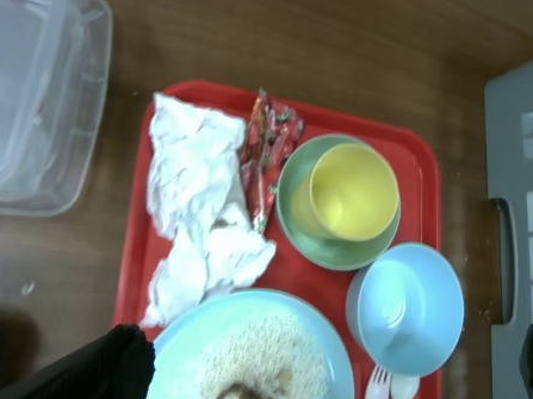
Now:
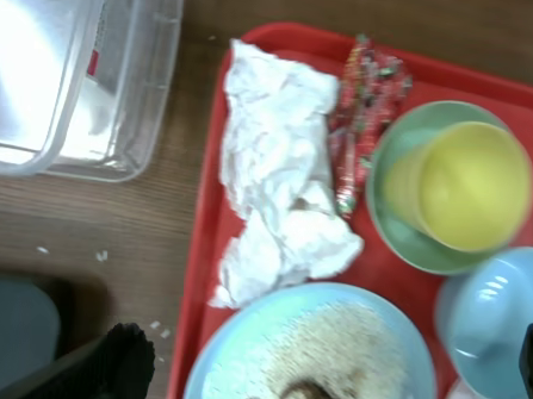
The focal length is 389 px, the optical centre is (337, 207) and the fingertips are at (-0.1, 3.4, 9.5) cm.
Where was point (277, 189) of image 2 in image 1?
[201, 208]
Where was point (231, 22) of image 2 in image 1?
[152, 80]
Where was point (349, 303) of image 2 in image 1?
[271, 310]
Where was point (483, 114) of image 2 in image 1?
[358, 143]
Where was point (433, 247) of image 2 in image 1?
[336, 249]
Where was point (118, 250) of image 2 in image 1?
[45, 283]
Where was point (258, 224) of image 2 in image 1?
[185, 241]
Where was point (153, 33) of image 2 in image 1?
[81, 90]
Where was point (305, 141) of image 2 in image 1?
[222, 169]
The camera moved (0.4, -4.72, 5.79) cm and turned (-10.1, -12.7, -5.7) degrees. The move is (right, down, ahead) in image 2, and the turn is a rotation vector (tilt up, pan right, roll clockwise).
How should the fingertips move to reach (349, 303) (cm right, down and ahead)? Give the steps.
In image 1: (271, 310)
Lens distortion: small
Corrected for the turn = (271, 310) rotated by (10.1, 12.7, 5.7) degrees = (352, 236)
Parallax in y = 236 - 303 = -67 px
Pixels from centre = 236 - 207 = 29 px
Depth = (focal length * move down - pixels from centre * move ahead) / parallax = (389 * (-4.72) - 29 * 5.79) / (-67) = (-1836.08 - 167.91) / (-67) = -2003.99 / (-67) = 29.9 cm
Right of the camera = (x - centre x) * depth / focal length = (349 - 337) * 29.9 / 389 = 0.9 cm
Down from the camera = (y - centre y) * depth / focal length = (303 - 207) * 29.9 / 389 = 7.4 cm
Offset = (right, down, depth) - fingertips = (0.9, 7.4, 29.9) - (-0.1, 3.4, 9.5) = (1.0, 4.0, 20.4) cm
Between the fingers? no
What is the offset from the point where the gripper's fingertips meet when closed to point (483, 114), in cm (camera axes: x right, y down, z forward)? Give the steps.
In image 1: (358, 143)
Lens distortion: small
Corrected for the turn = (358, 143) rotated by (10.1, 12.7, 5.7) degrees = (461, 73)
Parallax in y = 73 - 114 = -41 px
Pixels from centre = 73 - 207 = -134 px
Depth = (focal length * move down - pixels from centre * move ahead) / parallax = (389 * (-4.72) - (-134) * 5.79) / (-41) = (-1836.08 - (-775.86)) / (-41) = -1060.22 / (-41) = 25.9 cm
Right of the camera = (x - centre x) * depth / focal length = (483 - 337) * 25.9 / 389 = 9.7 cm
Down from the camera = (y - centre y) * depth / focal length = (114 - 207) * 25.9 / 389 = -6.2 cm
Offset = (right, down, depth) - fingertips = (9.7, -6.2, 25.9) - (-0.1, 3.4, 9.5) = (9.8, -9.6, 16.4) cm
Between the fingers? no
